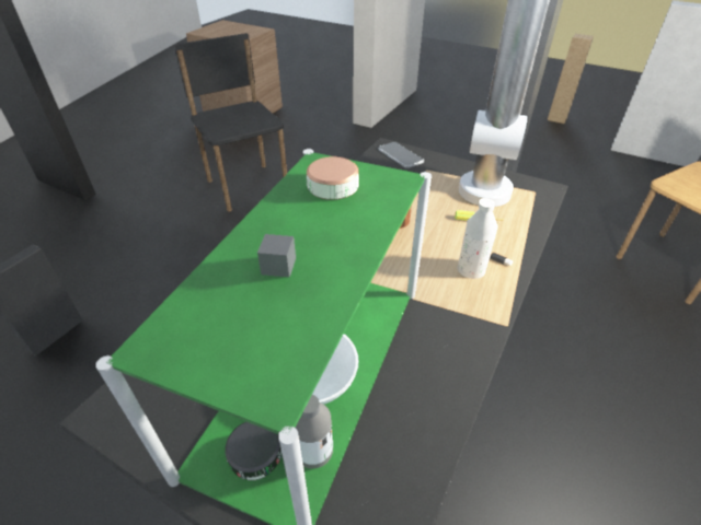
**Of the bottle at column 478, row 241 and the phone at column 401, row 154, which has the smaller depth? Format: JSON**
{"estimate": "bottle"}

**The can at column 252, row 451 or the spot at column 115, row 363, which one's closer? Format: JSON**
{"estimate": "spot at column 115, row 363"}

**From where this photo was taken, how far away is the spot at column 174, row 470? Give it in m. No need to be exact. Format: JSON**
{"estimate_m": 0.7}

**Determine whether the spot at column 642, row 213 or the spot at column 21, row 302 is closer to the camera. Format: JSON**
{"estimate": "spot at column 21, row 302"}

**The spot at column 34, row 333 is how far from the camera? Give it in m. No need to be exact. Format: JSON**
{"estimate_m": 1.9}

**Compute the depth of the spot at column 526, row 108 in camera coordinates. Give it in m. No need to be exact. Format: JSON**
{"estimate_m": 2.3}

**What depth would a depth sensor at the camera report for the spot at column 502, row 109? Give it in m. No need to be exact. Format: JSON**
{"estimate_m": 1.1}

